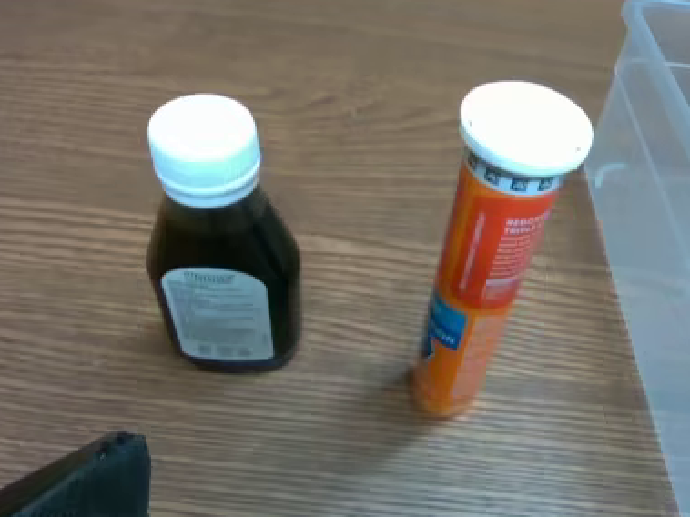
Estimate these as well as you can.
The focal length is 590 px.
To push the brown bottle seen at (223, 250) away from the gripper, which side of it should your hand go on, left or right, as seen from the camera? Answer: Right.
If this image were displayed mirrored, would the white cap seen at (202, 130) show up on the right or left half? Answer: Right.
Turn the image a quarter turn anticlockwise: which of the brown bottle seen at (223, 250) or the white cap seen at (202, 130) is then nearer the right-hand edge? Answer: The brown bottle.
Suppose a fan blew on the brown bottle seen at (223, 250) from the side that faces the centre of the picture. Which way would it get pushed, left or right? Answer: Left.
